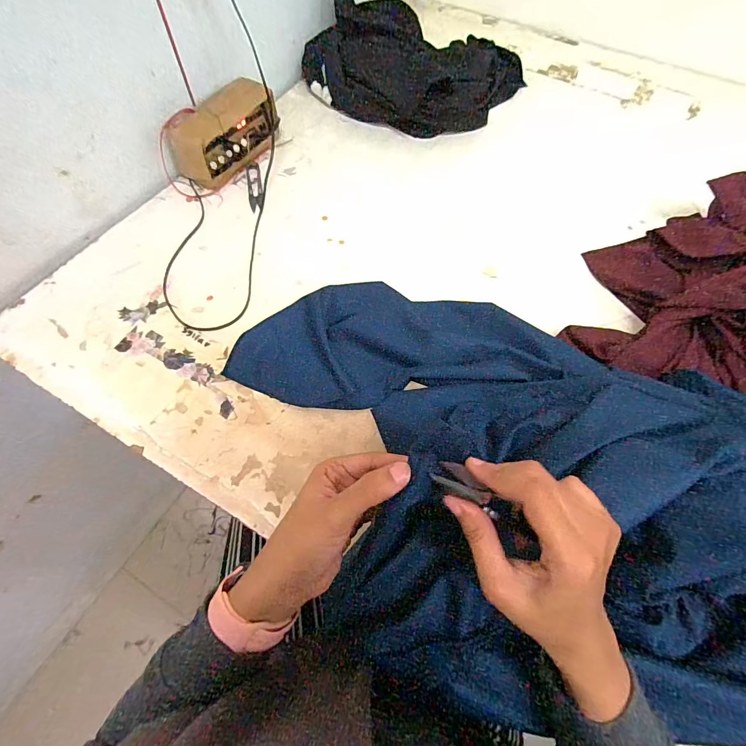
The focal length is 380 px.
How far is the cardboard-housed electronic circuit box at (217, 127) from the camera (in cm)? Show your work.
Endpoints: (172, 165), (269, 108)
Actual size ≈ 18.4 cm
Apparent size = √((269 - 172)² + (165 - 108)²) = 113 px
Depth = focal length × actual size / apparent size = 380 × 18.4 / 113 = 61.9 cm
